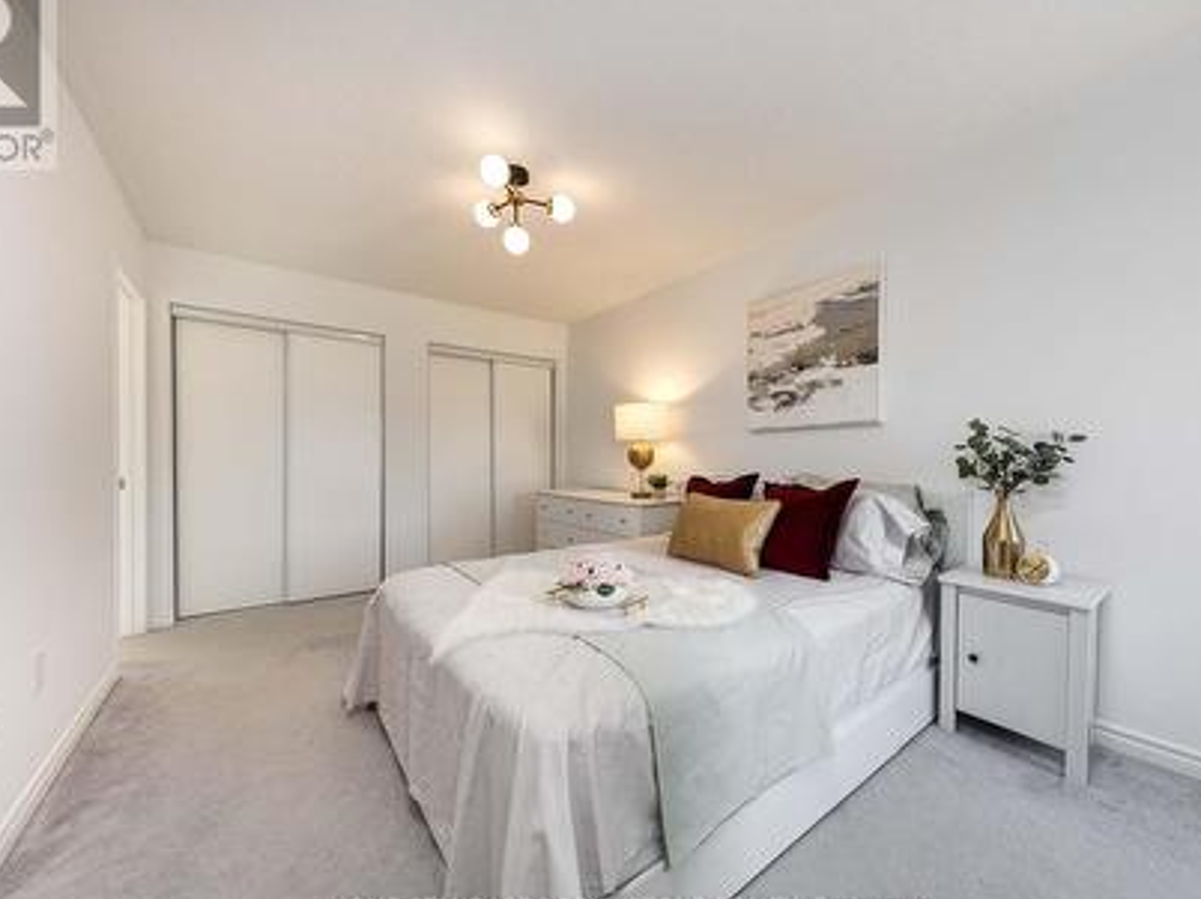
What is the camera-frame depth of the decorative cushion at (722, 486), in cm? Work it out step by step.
Edge pixels: (684, 488), (757, 486)
Actual span across the line of sight ≈ 39.0 cm
Apparent span = √((757 − 684)² + (488 − 486)²) = 73 px
Focal length ≈ 530 px
Depth = focal length × actual span ÷ apparent span = 530 × 39.0 ÷ 73 = 283.2 cm
